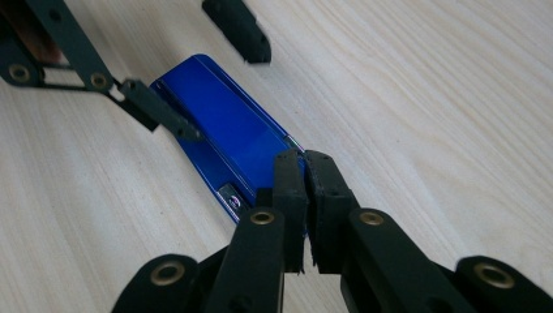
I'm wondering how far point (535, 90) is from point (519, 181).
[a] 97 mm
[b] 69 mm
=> b
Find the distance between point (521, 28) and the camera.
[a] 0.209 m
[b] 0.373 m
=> a
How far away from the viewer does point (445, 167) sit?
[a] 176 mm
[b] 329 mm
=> a
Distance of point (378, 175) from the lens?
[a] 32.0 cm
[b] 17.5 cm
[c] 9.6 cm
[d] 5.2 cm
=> b
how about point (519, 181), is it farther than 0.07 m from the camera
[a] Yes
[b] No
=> a
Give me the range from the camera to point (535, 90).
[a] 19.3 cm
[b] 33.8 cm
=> a
